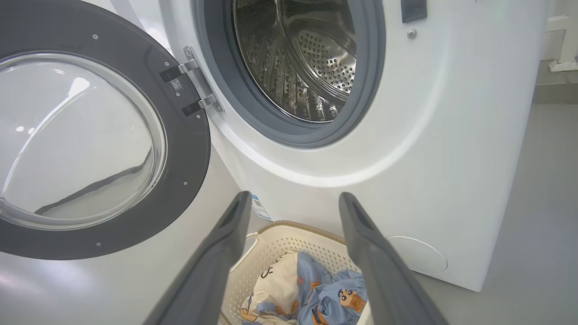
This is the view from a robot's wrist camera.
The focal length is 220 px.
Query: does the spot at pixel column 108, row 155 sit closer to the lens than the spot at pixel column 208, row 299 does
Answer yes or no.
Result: No
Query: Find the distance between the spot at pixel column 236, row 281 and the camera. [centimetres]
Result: ~48.0cm
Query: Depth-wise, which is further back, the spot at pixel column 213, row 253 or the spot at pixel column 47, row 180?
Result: The spot at pixel column 47, row 180
